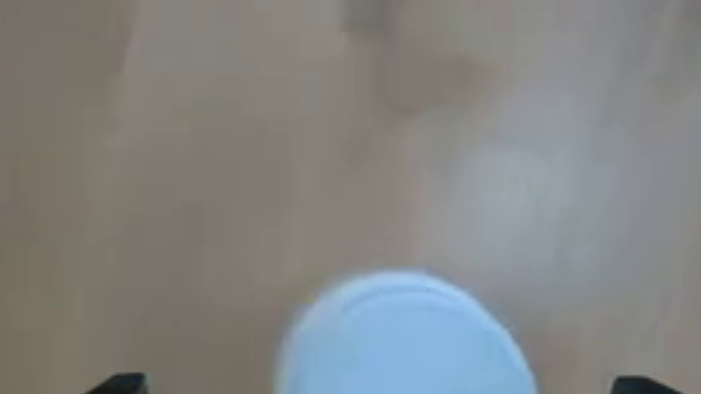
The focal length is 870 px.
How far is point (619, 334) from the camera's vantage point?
198 millimetres

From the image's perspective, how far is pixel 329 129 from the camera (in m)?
0.197

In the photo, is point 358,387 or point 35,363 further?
point 35,363

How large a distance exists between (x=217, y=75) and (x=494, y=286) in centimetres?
7.9

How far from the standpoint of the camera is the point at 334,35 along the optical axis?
0.198 metres

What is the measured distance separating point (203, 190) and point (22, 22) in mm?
56

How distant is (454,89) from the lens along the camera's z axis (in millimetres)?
199

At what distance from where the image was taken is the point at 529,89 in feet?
0.656

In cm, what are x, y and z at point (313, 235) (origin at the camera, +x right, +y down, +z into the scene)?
(-0.9, 0.9, 19.6)

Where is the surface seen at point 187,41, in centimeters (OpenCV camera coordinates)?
(-3.7, -3.5, 19.7)

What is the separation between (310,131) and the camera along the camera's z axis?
19.7 cm

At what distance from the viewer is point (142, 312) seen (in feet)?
0.633

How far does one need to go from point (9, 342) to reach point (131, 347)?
2.8cm

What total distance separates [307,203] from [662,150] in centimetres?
8.1

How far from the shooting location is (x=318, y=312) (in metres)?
0.138

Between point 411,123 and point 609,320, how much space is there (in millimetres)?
63

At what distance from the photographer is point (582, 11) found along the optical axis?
20.2 centimetres

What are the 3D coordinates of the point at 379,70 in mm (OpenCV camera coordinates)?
(6, -28, 199)

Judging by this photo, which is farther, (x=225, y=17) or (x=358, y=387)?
(x=225, y=17)
